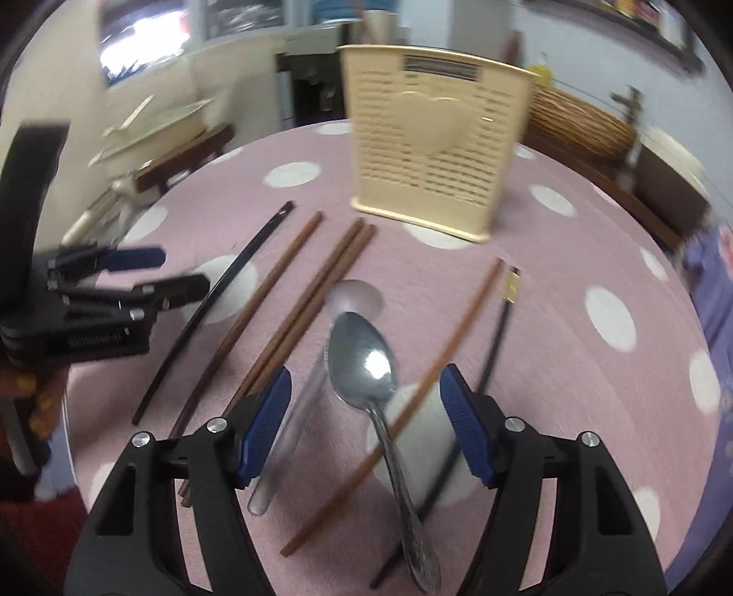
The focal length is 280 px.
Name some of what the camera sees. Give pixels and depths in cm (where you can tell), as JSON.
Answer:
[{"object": "black chopstick", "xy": [215, 298], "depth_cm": 19.1}, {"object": "metal spoon", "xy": [366, 367], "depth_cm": 14.5}, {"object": "cream perforated utensil holder", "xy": [435, 155], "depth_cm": 19.1}, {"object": "clear plastic spoon", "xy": [294, 439]}, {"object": "wicker basket", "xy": [581, 124]}]

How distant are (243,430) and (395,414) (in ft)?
0.29

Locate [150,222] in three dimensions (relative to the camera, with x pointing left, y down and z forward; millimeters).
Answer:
(269, -93, 268)

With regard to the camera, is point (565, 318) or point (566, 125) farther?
point (566, 125)

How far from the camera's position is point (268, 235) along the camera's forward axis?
237mm

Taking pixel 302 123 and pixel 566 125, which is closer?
pixel 566 125

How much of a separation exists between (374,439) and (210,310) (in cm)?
14.3

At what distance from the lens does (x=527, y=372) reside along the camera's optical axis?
0.15 metres

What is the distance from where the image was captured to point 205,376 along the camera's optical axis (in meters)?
0.15

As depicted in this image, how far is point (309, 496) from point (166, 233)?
29.2cm

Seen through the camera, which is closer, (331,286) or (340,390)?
(340,390)

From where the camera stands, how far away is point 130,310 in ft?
0.30

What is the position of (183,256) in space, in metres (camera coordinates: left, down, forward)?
(0.171, -0.038, 0.223)

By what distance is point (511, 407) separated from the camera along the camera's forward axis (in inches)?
5.50

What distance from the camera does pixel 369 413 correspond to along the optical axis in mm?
141

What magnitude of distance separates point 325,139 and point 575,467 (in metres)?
0.48

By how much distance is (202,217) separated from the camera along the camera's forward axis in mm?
263

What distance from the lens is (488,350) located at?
0.541ft
